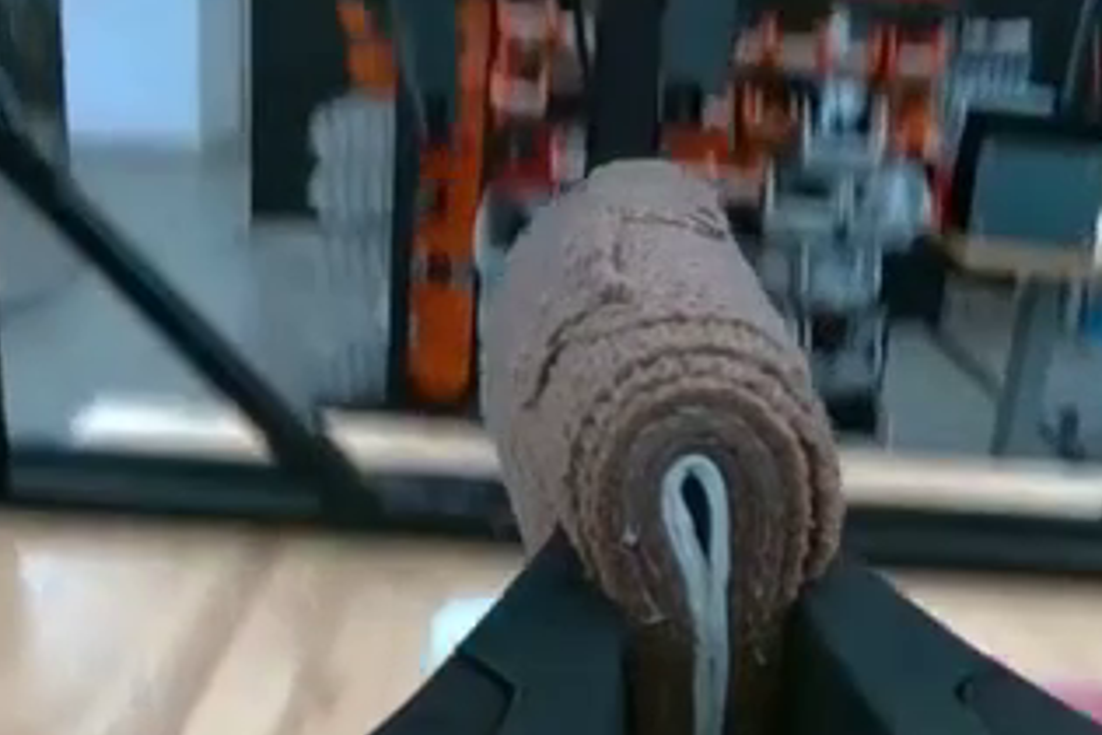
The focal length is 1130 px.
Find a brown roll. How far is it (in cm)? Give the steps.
Position in the image: (648, 393)
Opposite edges: (575, 544), (833, 446)
Size in pixels = sqrt((833 - 575)**2 + (544 - 446)**2) = 276 px
Real size ~ 2.2 cm
Depth = focal length * real size / size in pixels = 1130 * 2.2 / 276 = 9.0 cm
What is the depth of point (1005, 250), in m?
2.133
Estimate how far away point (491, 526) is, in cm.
63.1
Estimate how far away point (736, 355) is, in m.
0.092
